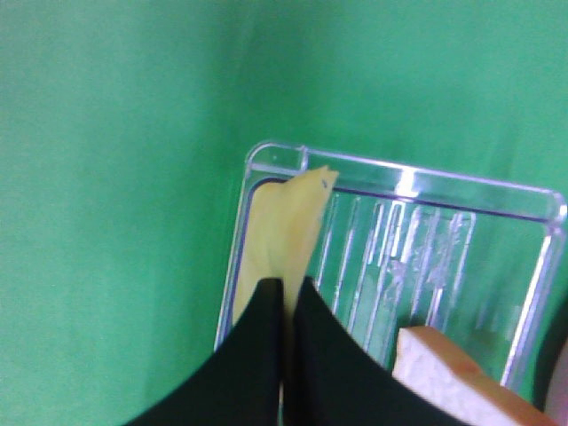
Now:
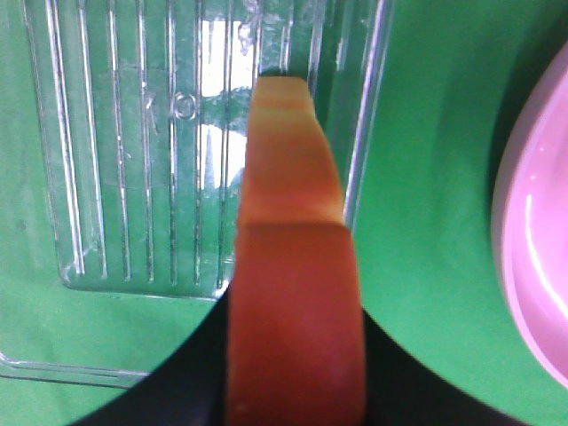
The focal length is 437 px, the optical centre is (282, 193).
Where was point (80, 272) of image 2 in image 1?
out of view
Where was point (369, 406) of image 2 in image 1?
on the gripper
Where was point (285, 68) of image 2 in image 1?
[416, 315]
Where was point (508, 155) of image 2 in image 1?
[562, 378]
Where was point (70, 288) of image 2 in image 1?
out of view
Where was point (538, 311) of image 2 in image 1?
out of view
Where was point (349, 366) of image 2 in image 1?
on the gripper
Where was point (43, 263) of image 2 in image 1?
out of view
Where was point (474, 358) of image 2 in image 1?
out of view
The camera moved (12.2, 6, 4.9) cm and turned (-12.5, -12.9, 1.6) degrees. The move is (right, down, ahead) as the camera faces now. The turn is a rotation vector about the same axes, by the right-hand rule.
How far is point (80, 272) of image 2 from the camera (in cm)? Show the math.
Same point in image 1: out of view, so can't triangulate
Depth by eye: about 20.9 cm
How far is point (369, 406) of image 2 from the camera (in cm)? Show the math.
Same point in image 1: it moves with the camera, so can't triangulate
Depth by eye: about 6.3 cm
